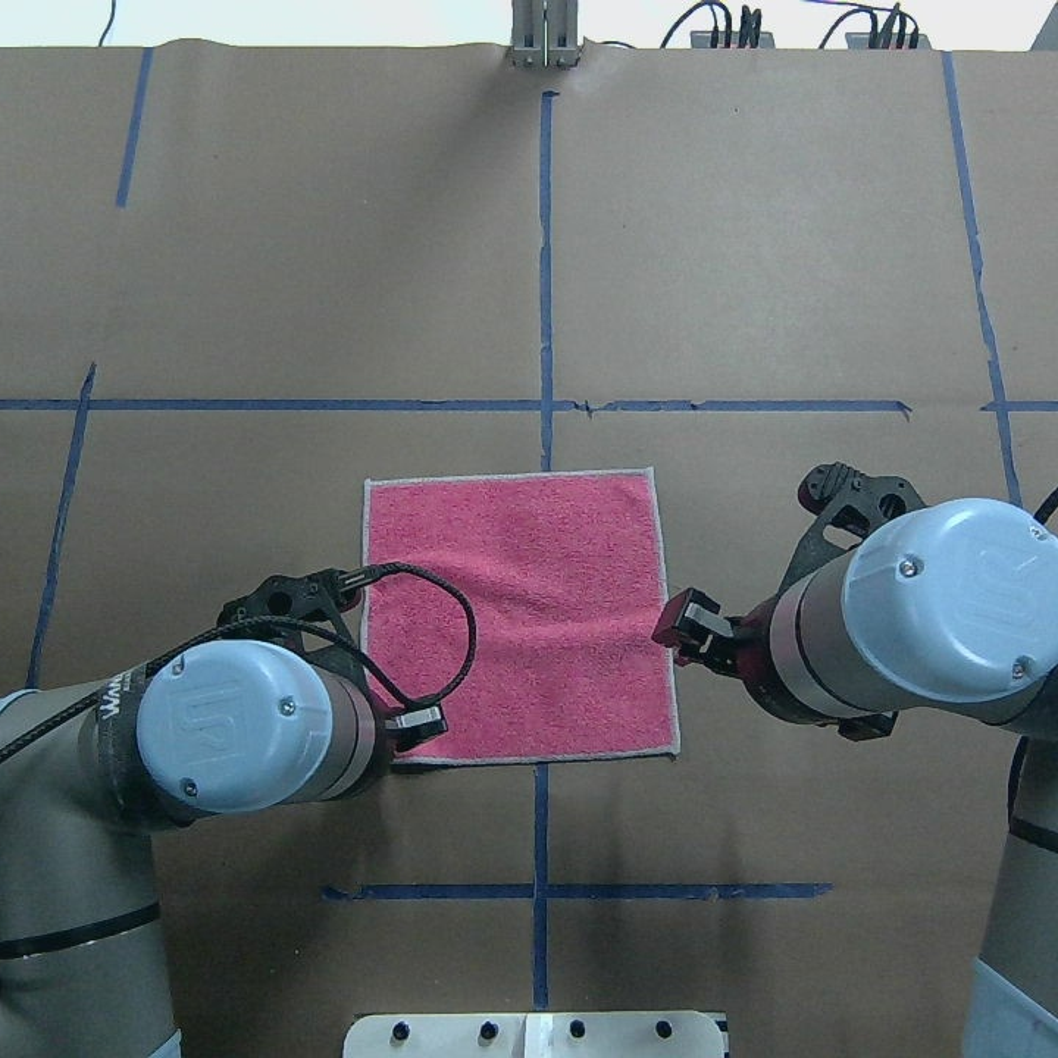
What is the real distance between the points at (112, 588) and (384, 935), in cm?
35.1
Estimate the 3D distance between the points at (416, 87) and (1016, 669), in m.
0.874
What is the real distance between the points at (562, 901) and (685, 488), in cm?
34.5
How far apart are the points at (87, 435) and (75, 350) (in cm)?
8.3
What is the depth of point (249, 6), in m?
1.204
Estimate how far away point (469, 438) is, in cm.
88.8
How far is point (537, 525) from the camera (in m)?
0.851
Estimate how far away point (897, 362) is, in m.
0.920
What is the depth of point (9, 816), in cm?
46.7
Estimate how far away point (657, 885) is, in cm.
75.9
